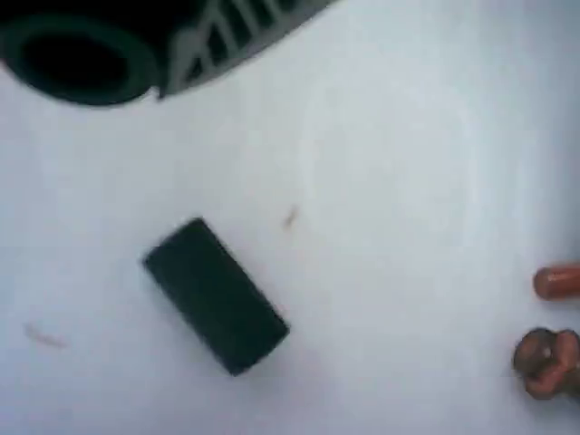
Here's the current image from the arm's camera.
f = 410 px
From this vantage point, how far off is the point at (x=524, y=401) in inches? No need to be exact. 10
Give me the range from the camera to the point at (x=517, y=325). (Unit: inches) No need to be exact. 10
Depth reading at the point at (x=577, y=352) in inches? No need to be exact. 9
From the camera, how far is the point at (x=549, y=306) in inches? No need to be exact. 9
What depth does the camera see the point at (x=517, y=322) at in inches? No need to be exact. 10
